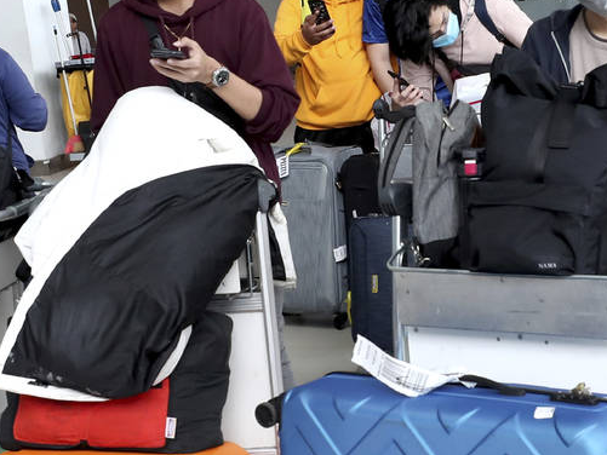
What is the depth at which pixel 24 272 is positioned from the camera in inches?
105

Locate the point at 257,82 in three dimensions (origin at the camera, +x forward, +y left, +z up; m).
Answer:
(2.70, 0.10, 0.33)

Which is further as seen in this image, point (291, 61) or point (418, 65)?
point (291, 61)

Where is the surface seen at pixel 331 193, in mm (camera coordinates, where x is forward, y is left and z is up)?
(4485, -109, 133)

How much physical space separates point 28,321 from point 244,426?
58 centimetres

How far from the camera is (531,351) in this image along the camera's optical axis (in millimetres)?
2034

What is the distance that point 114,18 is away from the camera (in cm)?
279

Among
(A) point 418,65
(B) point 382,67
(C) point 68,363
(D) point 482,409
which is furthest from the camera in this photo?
(B) point 382,67

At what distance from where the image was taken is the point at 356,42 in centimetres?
470

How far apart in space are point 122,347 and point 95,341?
52mm

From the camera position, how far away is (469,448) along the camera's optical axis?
1.77m

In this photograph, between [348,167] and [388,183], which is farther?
[348,167]

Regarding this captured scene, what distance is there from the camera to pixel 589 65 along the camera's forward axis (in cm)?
231

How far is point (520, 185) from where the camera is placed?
1.94 metres

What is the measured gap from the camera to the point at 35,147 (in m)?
10.0

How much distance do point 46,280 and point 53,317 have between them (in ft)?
0.30

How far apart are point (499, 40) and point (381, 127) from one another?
1.69 ft

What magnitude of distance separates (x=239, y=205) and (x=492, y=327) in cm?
60

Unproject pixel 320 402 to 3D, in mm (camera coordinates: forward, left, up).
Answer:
(1936, -28, -293)

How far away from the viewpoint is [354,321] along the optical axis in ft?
13.6

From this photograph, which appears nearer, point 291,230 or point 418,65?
point 418,65

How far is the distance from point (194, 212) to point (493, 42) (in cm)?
170

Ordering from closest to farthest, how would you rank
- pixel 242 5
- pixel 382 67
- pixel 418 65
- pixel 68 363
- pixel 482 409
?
pixel 482 409 → pixel 68 363 → pixel 242 5 → pixel 418 65 → pixel 382 67
